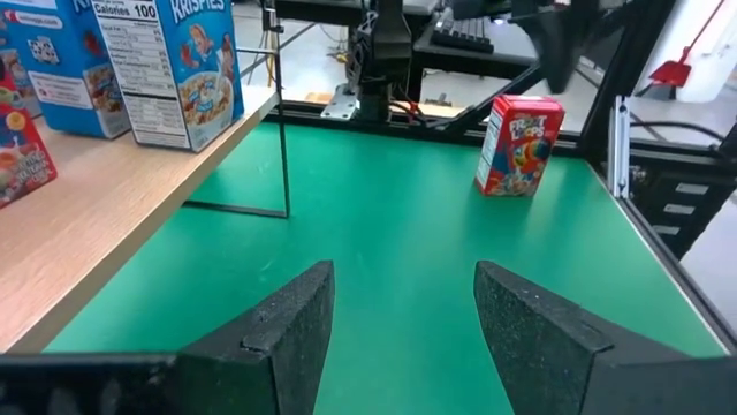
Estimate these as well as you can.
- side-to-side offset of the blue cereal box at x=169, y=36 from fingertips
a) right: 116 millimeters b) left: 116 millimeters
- b
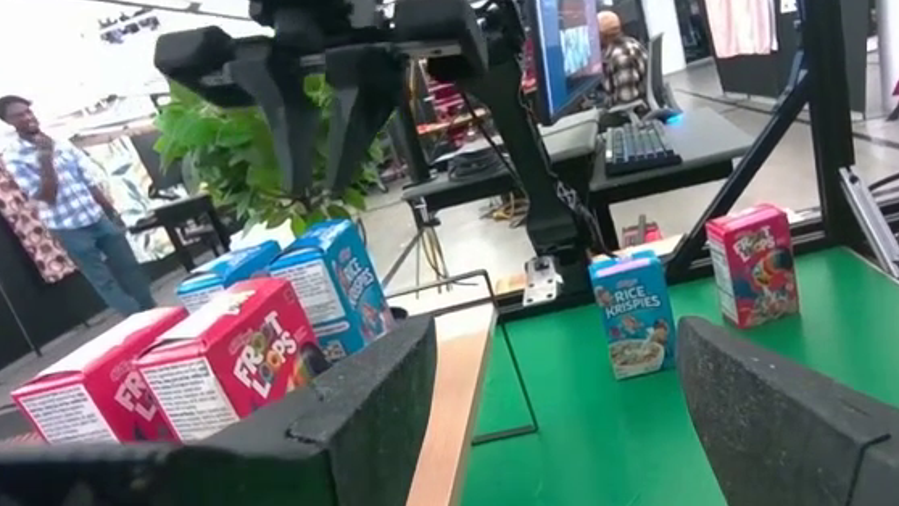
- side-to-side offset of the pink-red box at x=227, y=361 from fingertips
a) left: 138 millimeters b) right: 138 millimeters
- a
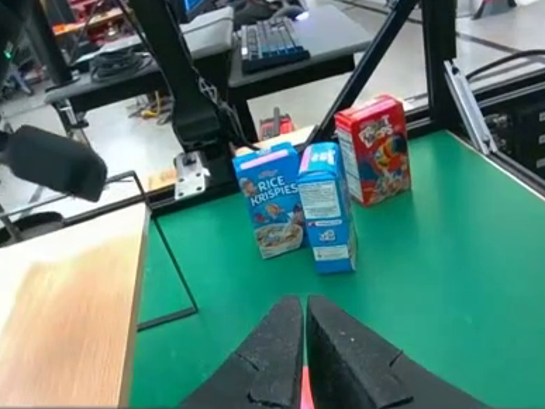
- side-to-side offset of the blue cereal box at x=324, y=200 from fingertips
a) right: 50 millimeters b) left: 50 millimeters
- a
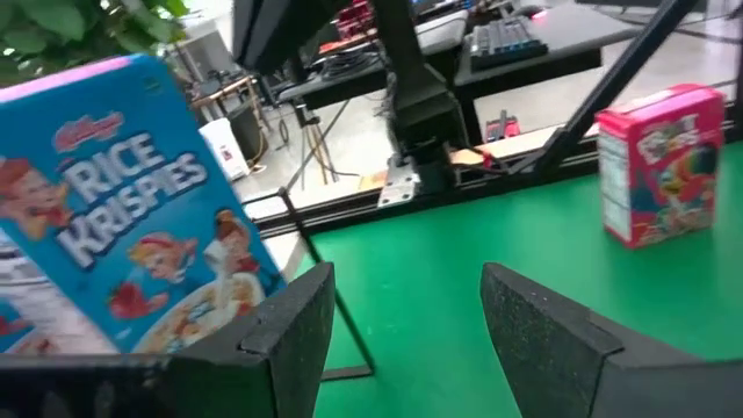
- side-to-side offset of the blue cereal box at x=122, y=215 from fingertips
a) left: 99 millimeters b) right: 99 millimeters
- a
